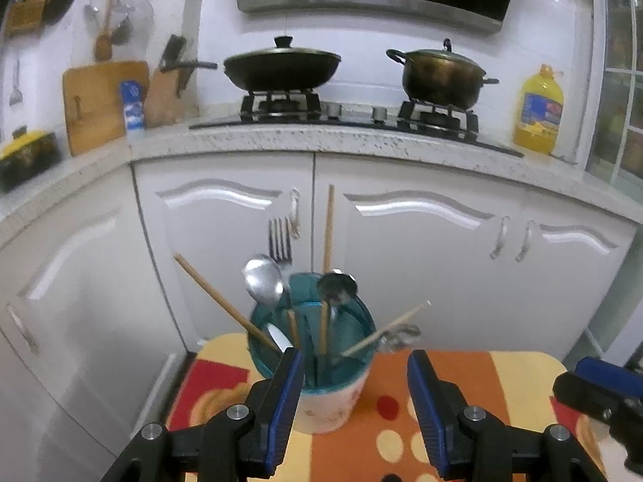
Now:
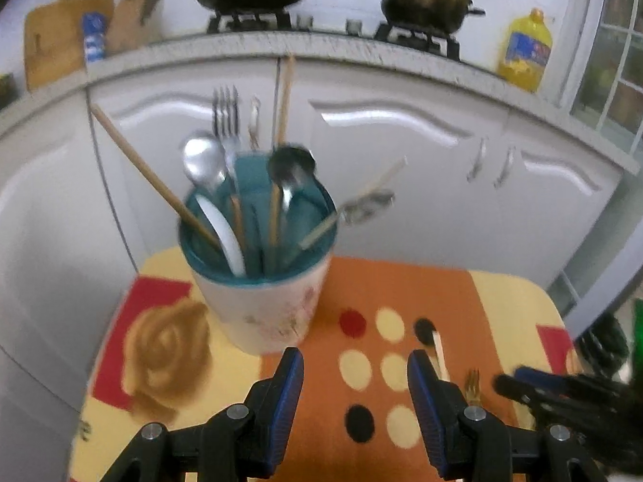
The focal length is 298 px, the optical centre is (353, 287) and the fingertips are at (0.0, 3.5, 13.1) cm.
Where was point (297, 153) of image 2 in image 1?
[342, 279]
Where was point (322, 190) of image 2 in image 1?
[363, 307]
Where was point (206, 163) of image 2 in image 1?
[267, 284]
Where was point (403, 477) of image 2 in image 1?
out of view
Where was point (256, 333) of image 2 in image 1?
[312, 421]
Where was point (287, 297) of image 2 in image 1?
[337, 399]
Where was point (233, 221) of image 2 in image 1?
[290, 332]
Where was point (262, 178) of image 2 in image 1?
[312, 293]
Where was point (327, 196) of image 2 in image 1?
[367, 313]
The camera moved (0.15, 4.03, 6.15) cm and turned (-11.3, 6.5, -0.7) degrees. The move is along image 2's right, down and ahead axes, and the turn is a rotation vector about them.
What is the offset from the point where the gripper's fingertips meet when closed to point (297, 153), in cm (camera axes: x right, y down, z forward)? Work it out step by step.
Match in image 1: (342, 279)
Lens distortion: too large to triangulate
Estimated depth: about 21.1 cm
Right of the camera: about -4.4 cm
Down from the camera: about -10.4 cm
Offset = (right, down, depth) - fingertips = (-4.4, -10.4, 21.1) - (0.0, 3.5, 13.1) = (-4.4, -13.9, 8.0) cm
Between the fingers? no
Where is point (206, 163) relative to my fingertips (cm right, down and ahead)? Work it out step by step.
Match in image 1: (267, 284)
Lens distortion: too large to triangulate
Estimated depth: about 19.8 cm
Right of the camera: about -11.6 cm
Down from the camera: about -9.8 cm
Offset = (right, down, depth) - fingertips = (-11.6, -9.8, 19.8) - (0.0, 3.5, 13.1) = (-11.6, -13.3, 6.7) cm
Between the fingers? no
